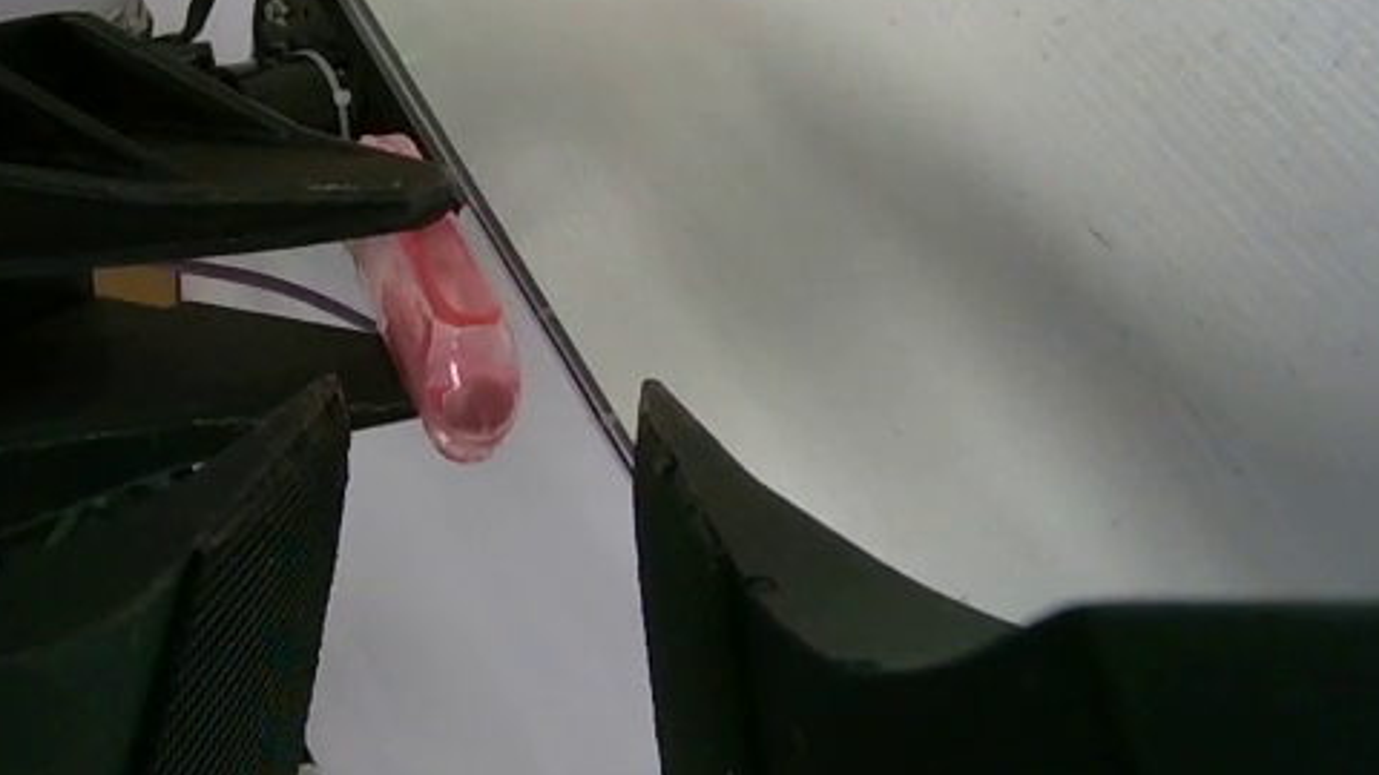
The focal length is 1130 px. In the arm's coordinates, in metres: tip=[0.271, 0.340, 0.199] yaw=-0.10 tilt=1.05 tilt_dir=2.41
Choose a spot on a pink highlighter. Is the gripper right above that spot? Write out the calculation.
Pink highlighter: at (443, 325)
Going straight down, the gripper lands at: (1182, 187)
Error right in the image ≈ 0.000 m
Error up in the image ≈ 0.011 m, ignoring height (the point only appears below the landing spot because of the viewpoint)
Image right, in the arm's axes = (cos(yaw), sin(yaw)) = (cos(-0.10), sin(-0.10)) = (0.995, -0.100)
Image up, in the arm's axes = (-sin(yaw), cos(yaw)) = (0.100, 0.995)
Move = error right × image right + error up × image up = 0.000 × (0.995, -0.100) + 0.011 × (0.100, 0.995) = (0.001, 0.011) m
Goal = tip + move = (0.271, 0.340) + (0.001, 0.011) = (0.272, 0.351) m
Length of the move = √(0.001² + 0.011²) = 0.011 m
Lined up (within 0.02 m)? 0.011 < 0.02, so yes
